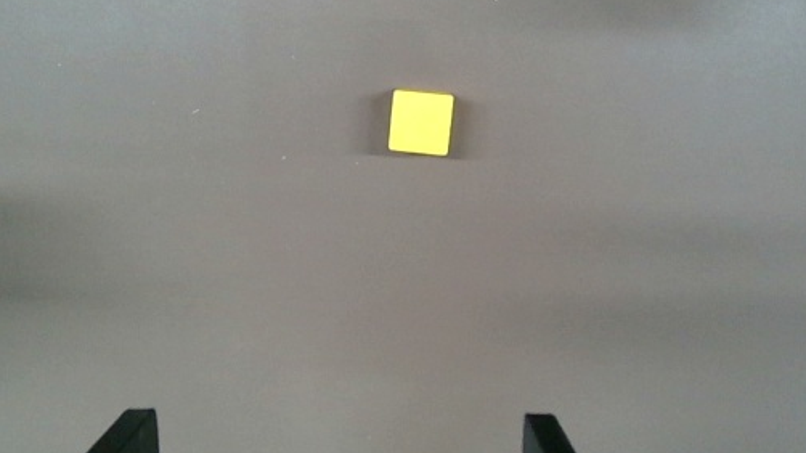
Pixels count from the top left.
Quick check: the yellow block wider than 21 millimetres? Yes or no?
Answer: Yes
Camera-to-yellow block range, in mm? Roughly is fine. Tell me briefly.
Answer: About 508 millimetres from the camera.
